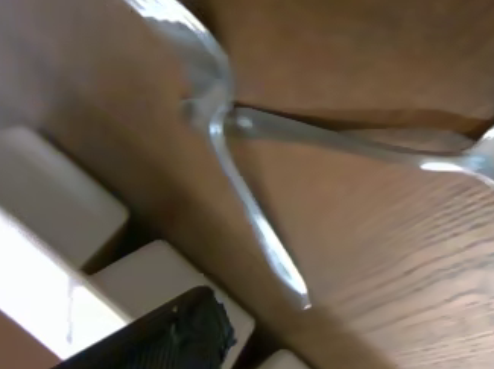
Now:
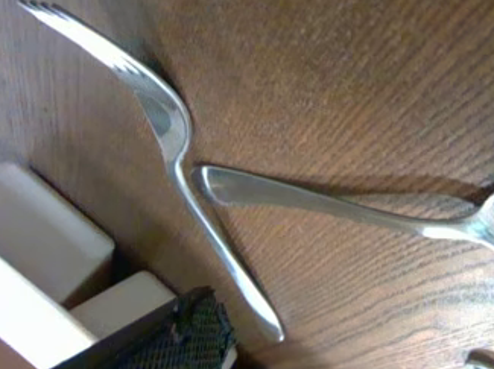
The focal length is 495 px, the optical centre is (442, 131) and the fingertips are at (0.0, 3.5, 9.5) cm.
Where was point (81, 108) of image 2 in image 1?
[103, 67]
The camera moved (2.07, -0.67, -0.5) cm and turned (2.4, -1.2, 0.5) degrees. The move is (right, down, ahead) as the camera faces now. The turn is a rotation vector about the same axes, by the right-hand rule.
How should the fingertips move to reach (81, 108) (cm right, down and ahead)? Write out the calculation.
In image 1: (103, 67)
Lens distortion: small
Without the rotation = (103, 67) rotated by (-2.4, 1.2, -0.5) degrees = (119, 92)
Parallax in x = 119 - 81 = 38 px
Pixels from centre = 119 - 442 = -323 px
Depth = (focal length · move right - pixels from centre · move ahead) / parallax = (495 · 2.07 - (-323) · (-0.5)) / 38 = (1024.65 - 161.5) / 38 = 863.15 / 38 = 22.7 cm
Right of the camera ≈ -16.8 cm
Down from the camera ≈ -1.1 cm
From the fingertips = (right, down, depth) - fingertips = (-16.8, -1.1, 22.7) - (0.0, 3.5, 9.5) = (-16.8, -4.6, 13.2) cm
Between the fingers? no
